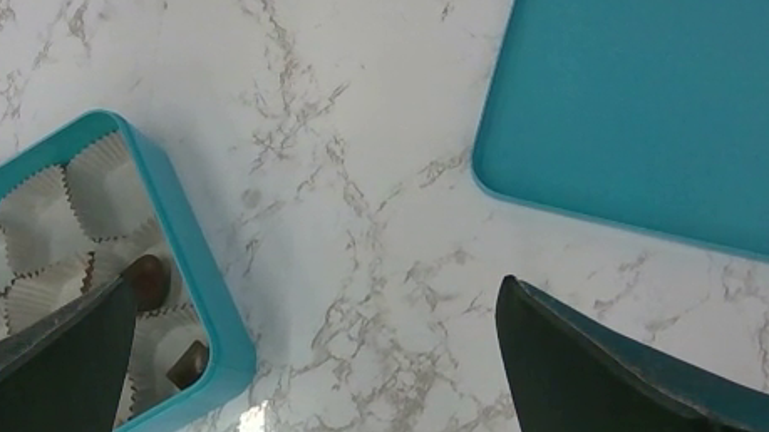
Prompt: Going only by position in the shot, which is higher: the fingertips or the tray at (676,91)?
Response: The tray at (676,91).

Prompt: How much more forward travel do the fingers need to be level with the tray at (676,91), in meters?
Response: 0.207 meters.

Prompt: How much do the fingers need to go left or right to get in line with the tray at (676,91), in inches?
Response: 8.1 inches right.

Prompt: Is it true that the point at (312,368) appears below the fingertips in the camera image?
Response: Yes.

